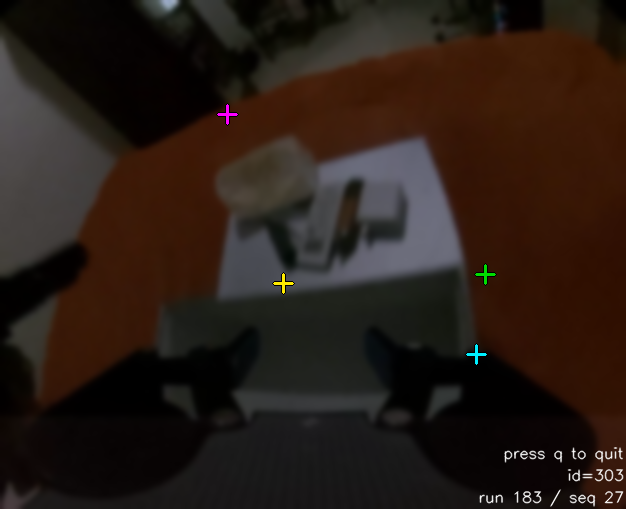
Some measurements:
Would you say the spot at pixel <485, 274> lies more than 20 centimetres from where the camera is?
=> yes
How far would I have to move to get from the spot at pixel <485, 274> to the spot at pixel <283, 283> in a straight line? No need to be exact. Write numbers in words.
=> twenty-eight centimetres
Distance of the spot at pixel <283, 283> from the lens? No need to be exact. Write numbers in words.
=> forty-two centimetres
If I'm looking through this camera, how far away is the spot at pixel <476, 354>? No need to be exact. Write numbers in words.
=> nine centimetres
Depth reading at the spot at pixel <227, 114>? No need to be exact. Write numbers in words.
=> seventy-eight centimetres
